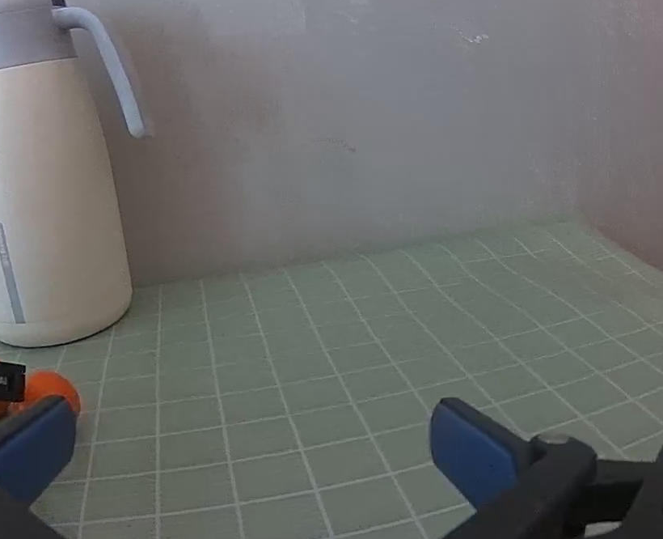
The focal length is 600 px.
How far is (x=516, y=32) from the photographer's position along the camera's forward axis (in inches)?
21.88

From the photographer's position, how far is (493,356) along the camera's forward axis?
0.372 metres

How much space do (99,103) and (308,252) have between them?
0.235 m

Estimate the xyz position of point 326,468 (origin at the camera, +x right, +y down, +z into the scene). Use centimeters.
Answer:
(-0.1, 9.7, 28.2)

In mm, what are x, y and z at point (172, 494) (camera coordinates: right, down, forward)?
(-73, 107, 266)

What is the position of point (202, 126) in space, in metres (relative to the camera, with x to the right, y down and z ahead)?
(-0.112, -0.126, 0.514)

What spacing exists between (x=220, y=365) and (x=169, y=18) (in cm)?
30.6

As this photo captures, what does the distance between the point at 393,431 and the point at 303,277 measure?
0.226 metres

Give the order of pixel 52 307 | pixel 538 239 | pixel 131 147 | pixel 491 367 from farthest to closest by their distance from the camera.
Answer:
pixel 538 239
pixel 131 147
pixel 52 307
pixel 491 367

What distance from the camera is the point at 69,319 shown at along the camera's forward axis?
41.2 cm

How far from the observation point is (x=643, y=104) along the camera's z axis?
24.17 inches

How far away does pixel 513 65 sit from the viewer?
0.565 meters

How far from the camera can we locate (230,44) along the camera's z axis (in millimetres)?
499

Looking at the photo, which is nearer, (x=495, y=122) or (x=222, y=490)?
(x=222, y=490)

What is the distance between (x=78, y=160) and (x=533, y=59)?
1.461 ft

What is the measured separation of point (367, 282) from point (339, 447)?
217mm

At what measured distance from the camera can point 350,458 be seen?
11.36 inches

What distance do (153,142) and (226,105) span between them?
73 mm

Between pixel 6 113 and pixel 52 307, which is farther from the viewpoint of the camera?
pixel 52 307

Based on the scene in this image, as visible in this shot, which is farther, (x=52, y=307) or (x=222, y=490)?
(x=52, y=307)

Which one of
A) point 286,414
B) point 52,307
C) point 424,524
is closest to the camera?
point 424,524

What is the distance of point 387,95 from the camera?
0.545 m

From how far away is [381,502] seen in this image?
25.5cm
